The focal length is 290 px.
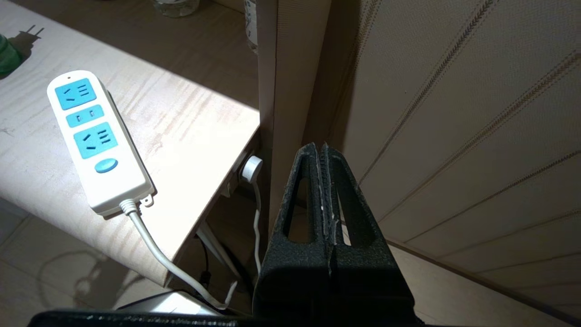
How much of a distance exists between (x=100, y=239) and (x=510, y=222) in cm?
83.6

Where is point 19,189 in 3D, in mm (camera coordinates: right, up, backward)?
(-279, -26, -302)

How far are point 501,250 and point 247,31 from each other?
90.2cm

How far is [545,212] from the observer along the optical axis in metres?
0.63

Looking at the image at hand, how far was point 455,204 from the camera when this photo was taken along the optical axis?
753mm

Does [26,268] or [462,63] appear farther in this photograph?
[26,268]

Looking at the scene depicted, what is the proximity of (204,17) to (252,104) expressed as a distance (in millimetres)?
184

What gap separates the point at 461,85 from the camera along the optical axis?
47.3 centimetres

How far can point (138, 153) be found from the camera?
1.062 feet

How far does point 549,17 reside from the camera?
1.149 feet

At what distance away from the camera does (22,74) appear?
1.230 feet

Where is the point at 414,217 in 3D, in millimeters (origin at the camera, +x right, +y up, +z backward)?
(382, -165, -912)

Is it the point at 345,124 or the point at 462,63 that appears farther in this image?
the point at 345,124

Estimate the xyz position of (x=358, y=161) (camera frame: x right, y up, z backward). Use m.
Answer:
(0.180, 0.008, -0.789)

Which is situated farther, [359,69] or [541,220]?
[541,220]

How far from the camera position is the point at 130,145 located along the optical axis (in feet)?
1.01

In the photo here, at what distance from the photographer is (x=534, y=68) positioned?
40.2cm

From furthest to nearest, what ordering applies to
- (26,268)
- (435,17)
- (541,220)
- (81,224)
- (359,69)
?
(26,268)
(541,220)
(359,69)
(435,17)
(81,224)

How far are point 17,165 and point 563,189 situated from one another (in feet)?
2.76

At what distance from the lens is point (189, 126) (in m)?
0.35

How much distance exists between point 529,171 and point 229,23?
0.60m

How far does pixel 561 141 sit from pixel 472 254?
58.8 centimetres

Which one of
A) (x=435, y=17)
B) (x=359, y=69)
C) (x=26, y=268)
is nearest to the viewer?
(x=435, y=17)
